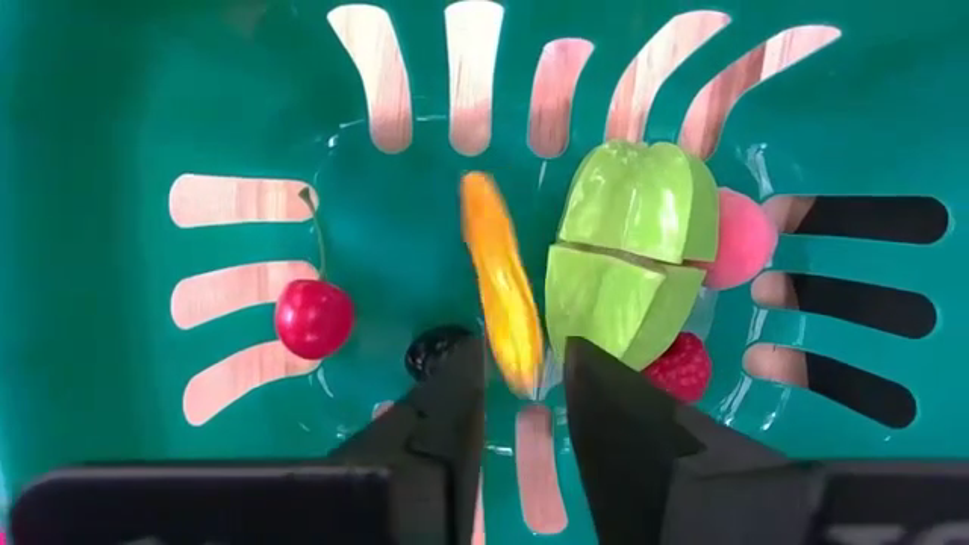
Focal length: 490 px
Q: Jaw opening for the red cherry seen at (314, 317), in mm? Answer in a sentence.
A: The red cherry seen at (314, 317) has a width of 25 millimetres.
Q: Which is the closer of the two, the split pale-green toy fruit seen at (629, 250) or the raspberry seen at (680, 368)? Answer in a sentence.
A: Between the split pale-green toy fruit seen at (629, 250) and the raspberry seen at (680, 368), the one that comes first in depth is the split pale-green toy fruit.
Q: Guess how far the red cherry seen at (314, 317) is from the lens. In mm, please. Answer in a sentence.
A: The red cherry seen at (314, 317) lies at roughly 153 millimetres from the camera.
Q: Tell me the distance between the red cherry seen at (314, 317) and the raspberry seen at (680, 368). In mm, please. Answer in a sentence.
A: The raspberry seen at (680, 368) lies at a distance from the red cherry seen at (314, 317) of about 119 millimetres.
